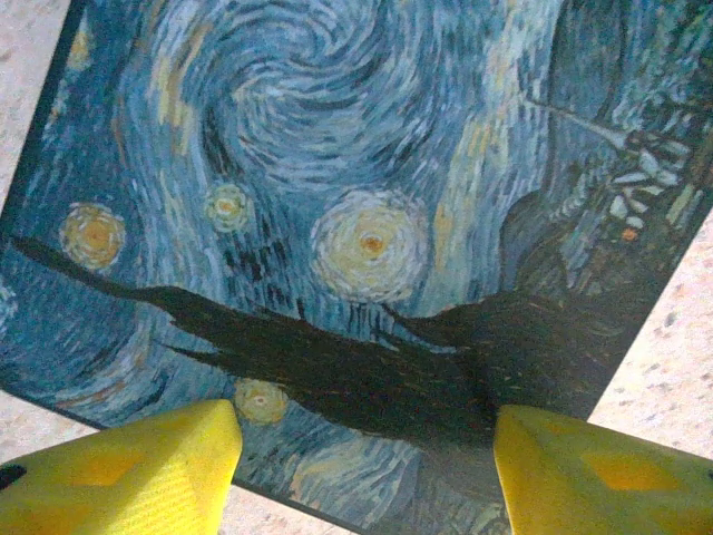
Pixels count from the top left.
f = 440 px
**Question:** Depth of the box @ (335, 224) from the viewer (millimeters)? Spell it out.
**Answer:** eighty-eight millimetres

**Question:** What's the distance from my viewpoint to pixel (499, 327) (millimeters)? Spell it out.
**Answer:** ninety-one millimetres

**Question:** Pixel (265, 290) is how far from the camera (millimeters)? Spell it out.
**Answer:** ninety-two millimetres

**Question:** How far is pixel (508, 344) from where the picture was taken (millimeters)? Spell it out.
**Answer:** ninety-one millimetres

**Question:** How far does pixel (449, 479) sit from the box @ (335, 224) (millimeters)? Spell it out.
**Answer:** sixty-five millimetres

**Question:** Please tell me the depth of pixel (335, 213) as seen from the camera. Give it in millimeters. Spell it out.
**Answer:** eighty-seven millimetres

